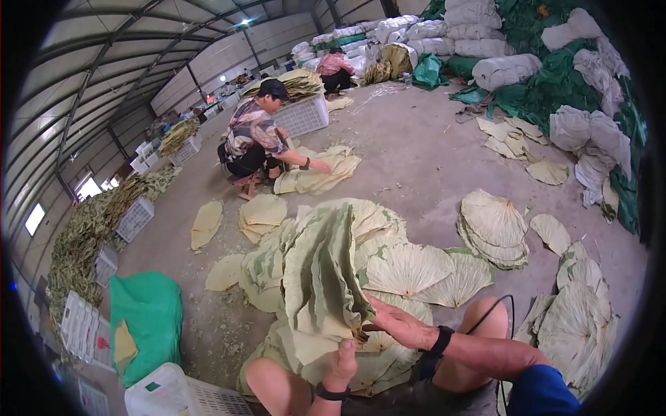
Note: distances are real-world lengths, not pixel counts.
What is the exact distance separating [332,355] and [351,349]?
0.194 feet

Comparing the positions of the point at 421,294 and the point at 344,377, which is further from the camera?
the point at 421,294

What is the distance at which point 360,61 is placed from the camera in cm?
330.1

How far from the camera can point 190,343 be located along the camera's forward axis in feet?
2.683

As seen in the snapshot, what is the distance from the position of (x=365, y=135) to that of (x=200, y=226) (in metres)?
1.621

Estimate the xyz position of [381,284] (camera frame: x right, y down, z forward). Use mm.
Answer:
(208, 349, 783)

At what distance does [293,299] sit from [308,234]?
0.091m

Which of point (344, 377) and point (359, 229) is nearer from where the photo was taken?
point (344, 377)

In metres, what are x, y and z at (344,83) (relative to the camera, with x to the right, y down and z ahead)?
(0.208, -1.558, 2.617)

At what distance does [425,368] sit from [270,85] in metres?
1.633

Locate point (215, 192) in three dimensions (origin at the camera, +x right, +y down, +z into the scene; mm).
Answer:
(-1158, -45, 1943)

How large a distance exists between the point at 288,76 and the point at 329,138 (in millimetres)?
702

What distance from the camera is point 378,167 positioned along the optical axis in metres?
1.376

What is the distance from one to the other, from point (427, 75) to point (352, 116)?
3.604ft

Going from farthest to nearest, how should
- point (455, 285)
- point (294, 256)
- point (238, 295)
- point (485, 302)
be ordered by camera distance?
point (238, 295)
point (455, 285)
point (485, 302)
point (294, 256)

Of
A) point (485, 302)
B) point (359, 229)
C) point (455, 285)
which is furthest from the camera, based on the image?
point (359, 229)

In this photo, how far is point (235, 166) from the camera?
4.422 ft

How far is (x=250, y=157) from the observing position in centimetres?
146.0

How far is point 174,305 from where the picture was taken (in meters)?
0.937

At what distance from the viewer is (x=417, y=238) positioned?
91.1 centimetres

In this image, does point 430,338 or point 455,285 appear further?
point 455,285

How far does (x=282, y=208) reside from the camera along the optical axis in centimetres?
142.3

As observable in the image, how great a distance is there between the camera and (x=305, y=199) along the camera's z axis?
4.727ft
